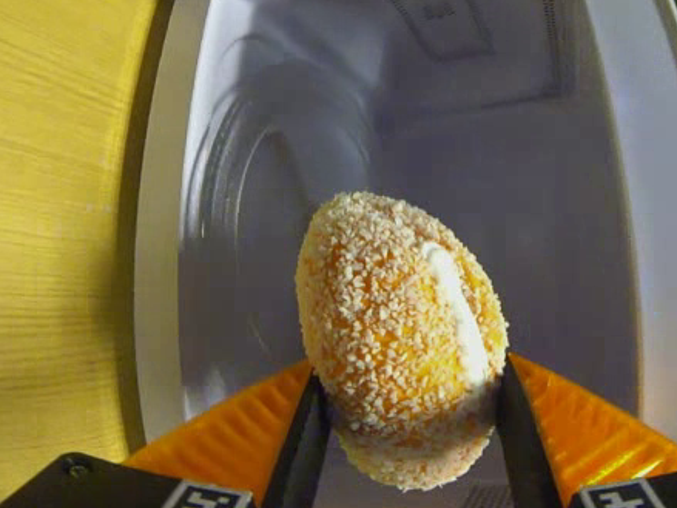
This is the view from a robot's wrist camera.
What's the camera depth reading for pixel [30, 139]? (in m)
Roughly 0.174 m

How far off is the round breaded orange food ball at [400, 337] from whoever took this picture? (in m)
Roughly 0.120 m

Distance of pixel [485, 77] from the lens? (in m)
Roughly 0.348 m

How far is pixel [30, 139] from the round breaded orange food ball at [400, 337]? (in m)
Roughly 0.171 m

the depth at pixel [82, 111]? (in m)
Roughly 0.198 m

